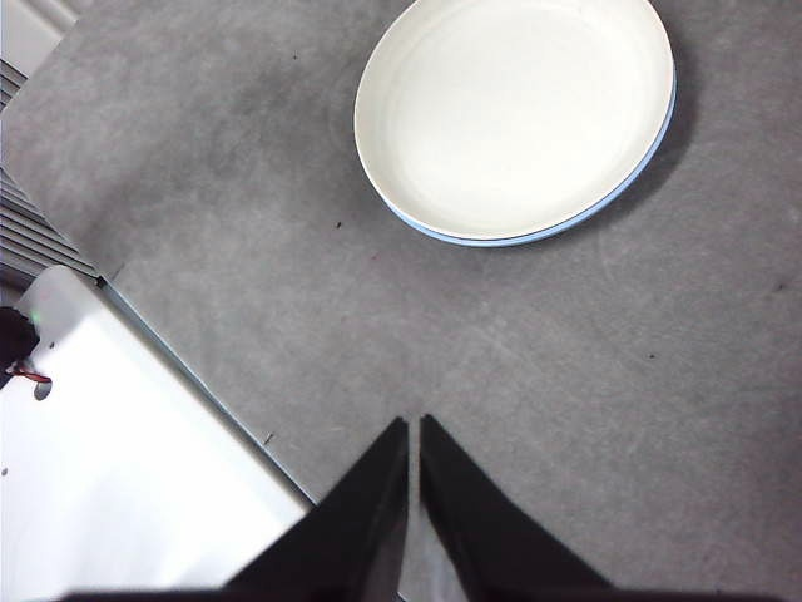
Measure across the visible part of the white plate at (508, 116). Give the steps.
Physical size: about 20.3 cm
Edge pixels: (355, 122), (667, 122)
Size in pixels = 667 - 355 = 312 px
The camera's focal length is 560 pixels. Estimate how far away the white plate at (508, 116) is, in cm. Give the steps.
Depth = focal length * physical size / size in pixels = 560 * 20.3 / 312 = 36.4 cm
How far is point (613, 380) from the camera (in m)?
0.309
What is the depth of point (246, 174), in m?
0.468
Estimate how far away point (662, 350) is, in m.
0.305
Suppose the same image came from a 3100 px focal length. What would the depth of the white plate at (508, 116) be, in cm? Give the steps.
Depth = focal length * physical size / size in pixels = 3100 * 20.3 / 312 = 201.7 cm
